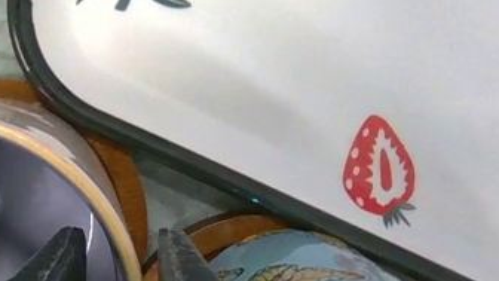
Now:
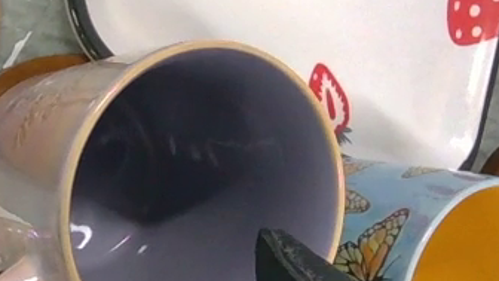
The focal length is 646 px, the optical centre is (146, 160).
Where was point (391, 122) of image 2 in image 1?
[482, 206]
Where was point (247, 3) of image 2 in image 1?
[272, 31]
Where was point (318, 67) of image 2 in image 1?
[372, 120]
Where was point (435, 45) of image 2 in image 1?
out of view
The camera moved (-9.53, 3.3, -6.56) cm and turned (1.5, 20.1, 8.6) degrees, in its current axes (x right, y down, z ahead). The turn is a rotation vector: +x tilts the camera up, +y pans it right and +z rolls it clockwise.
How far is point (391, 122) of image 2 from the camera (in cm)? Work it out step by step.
Same point in image 1: (482, 206)
Lens distortion: small
Without the rotation = (482, 206) rotated by (-1.5, -20.1, -8.6) degrees = (234, 188)
Shift in x = 234 − 391 = -157 px
Pixels from centre = 234 − 146 = 88 px
Depth = (focal length × move right − pixels from centre × move ahead) / shift = (646 × (-9.53) − 88 × (-6.56)) / (-157) = (-6156.38 − (-577.28)) / (-157) = -5579.1 / (-157) = 35.5 cm
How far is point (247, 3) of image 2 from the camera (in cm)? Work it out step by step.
Same point in image 1: (272, 31)
Lens distortion: small
Without the rotation = (272, 31) rotated by (-1.5, -20.1, -8.6) degrees = (24, 49)
Shift in x = 24 − 247 = -223 px
Pixels from centre = 24 − 146 = -122 px
Depth = (focal length × move right − pixels from centre × move ahead) / shift = (646 × (-9.53) − (-122) × (-6.56)) / (-223) = (-6156.38 − 800.32) / (-223) = -6956.7 / (-223) = 31.2 cm
